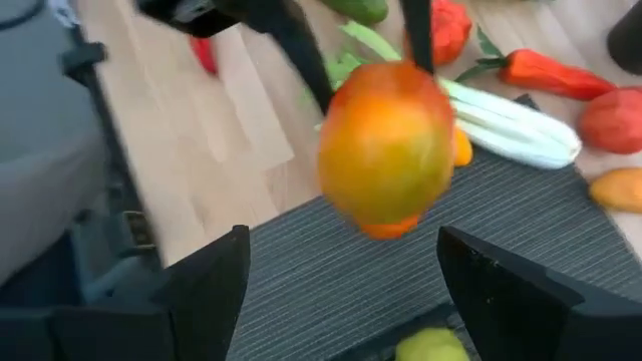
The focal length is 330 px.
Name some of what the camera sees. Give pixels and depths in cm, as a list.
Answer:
- yellow-green fruit (431, 345): 30.8 cm

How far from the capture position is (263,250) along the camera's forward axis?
385mm

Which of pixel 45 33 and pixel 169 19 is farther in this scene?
pixel 45 33

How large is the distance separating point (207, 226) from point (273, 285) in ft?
0.348

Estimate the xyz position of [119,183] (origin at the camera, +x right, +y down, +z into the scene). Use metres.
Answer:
(-0.241, 0.000, 0.394)

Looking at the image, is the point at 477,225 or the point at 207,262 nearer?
the point at 207,262

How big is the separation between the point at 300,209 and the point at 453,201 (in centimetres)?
18.5

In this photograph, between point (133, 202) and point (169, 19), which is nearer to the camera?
point (169, 19)

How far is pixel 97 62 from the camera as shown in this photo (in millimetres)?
433

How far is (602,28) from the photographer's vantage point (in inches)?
16.89

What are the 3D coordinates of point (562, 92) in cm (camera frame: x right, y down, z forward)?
(30.9, -11.4, 40.7)

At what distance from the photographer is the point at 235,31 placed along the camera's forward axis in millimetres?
437

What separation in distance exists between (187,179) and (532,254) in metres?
0.422

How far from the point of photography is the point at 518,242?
381 mm

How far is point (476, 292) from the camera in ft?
0.280

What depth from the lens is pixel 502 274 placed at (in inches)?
2.98

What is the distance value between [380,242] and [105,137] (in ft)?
1.211

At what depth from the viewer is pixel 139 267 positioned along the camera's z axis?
1.247 ft
